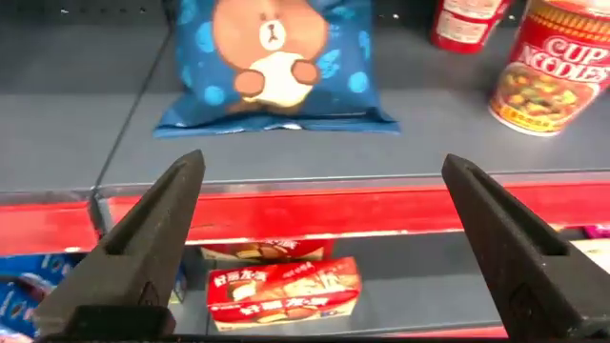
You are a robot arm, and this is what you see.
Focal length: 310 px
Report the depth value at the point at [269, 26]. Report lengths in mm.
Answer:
224 millimetres
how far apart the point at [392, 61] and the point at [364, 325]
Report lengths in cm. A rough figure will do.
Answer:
44 centimetres
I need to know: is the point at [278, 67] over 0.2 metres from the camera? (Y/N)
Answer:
Y
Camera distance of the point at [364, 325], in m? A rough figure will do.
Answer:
0.55 metres
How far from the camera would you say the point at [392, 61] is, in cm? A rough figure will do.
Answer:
38 centimetres
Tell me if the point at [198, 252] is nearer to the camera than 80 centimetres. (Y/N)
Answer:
Y
